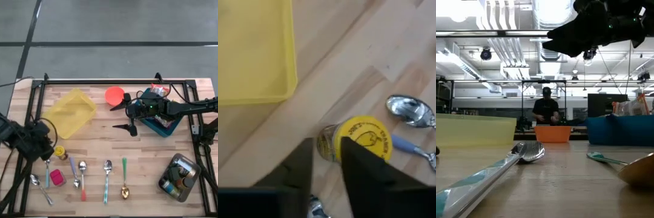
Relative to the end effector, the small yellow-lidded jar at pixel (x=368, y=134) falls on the right.
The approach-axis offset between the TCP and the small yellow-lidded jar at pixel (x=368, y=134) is 4.7 cm.
